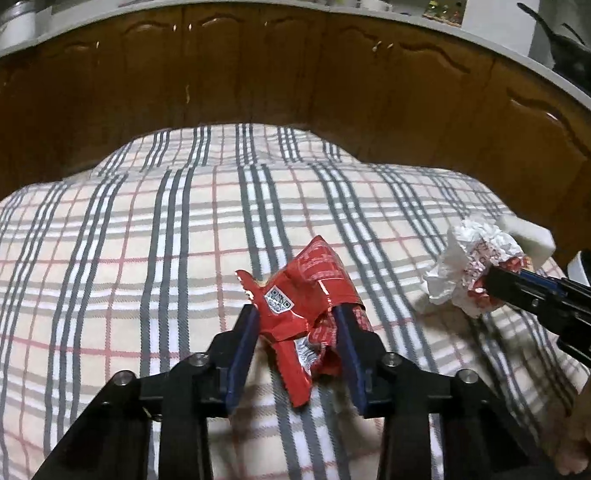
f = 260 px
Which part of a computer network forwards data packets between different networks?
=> A router
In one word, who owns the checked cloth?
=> Can't tell from the photo
From this vantage point, how far off is the spot at pixel column 368, row 80, in inches? Number only.
=> 37.8
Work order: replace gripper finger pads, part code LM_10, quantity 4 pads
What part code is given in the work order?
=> LM_10
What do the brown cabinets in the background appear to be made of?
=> Wood
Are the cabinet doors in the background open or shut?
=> The cabinet doors are shut.
From the camera, how far is the red wrapper seen at column 303, row 301, in inches? Number only.
=> 5.1
